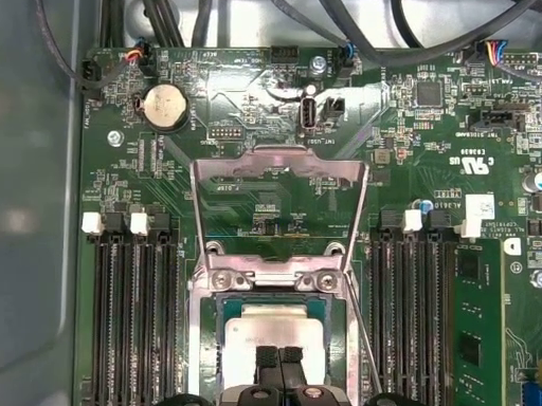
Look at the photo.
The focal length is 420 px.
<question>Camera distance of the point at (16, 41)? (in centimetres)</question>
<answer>14.4 cm</answer>
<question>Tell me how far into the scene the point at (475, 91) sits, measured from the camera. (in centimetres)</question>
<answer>19.8 cm</answer>
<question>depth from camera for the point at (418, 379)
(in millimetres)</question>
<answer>186 mm</answer>
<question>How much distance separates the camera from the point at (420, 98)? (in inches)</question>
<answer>7.8 in</answer>
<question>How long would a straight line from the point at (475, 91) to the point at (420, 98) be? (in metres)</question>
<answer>0.026 m</answer>
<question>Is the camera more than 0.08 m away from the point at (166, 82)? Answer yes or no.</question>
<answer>Yes</answer>
